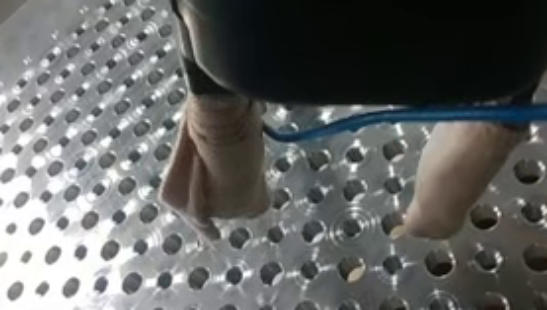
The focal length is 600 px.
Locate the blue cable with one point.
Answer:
[526, 111]

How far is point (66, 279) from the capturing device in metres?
0.241

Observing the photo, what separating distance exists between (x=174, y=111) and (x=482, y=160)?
16.4cm

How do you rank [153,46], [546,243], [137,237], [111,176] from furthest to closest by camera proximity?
1. [153,46]
2. [111,176]
3. [137,237]
4. [546,243]

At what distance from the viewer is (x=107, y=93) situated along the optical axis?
0.289m

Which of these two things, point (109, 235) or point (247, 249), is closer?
point (247, 249)

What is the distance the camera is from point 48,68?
1.049ft

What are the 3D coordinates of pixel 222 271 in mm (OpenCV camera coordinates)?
(-18, 41, 212)

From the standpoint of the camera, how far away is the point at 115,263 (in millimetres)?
234

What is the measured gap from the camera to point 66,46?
1.061ft

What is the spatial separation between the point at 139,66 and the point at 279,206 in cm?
11.4

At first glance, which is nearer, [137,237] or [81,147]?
[137,237]

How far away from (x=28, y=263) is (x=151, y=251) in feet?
0.196

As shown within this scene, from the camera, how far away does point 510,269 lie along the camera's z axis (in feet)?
0.556

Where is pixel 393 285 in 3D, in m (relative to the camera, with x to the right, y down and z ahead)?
(0.037, 0.040, 0.182)

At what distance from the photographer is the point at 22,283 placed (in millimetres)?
249

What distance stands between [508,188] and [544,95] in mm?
35

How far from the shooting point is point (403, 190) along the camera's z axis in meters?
0.197
